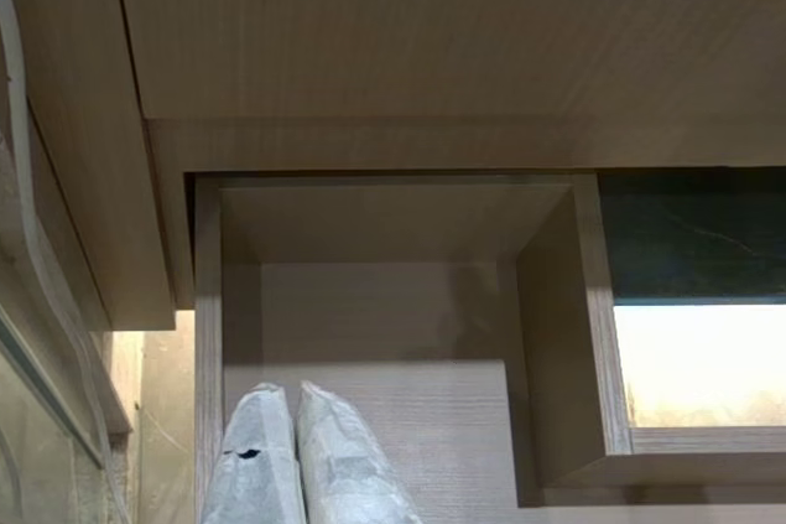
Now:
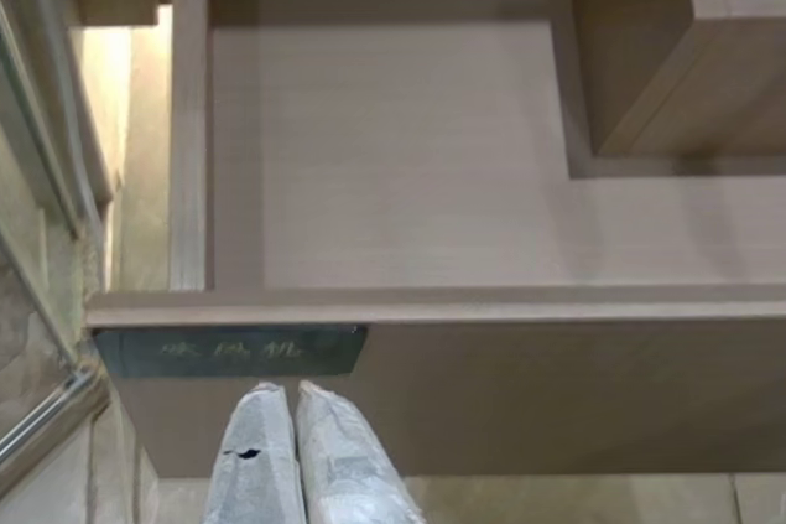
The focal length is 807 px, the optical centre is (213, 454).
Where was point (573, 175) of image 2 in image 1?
[521, 504]
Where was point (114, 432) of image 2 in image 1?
out of view
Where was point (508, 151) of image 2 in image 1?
[470, 483]
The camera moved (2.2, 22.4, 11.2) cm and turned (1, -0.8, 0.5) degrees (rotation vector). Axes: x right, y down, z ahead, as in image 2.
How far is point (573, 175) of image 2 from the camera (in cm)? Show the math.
Match in image 1: (521, 504)
Lens distortion: small
Corrected for the turn = (521, 504) rotated by (-1, 0.8, -0.5) degrees = (535, 516)
Disparity in y = 516 - 175 = 341 px
Pixels from centre = 516 - 454 = 62 px
Depth = (focal length * move down - pixels from centre * move ahead) / disparity = (807 * 22.4 - 62 * 11.2) / 341 = (18076.8 - 694.4) / 341 = 17382.4 / 341 = 51.0 cm
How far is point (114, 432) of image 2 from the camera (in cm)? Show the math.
Match in image 1: out of view, so can't triangulate
Depth ≈ 72.7 cm
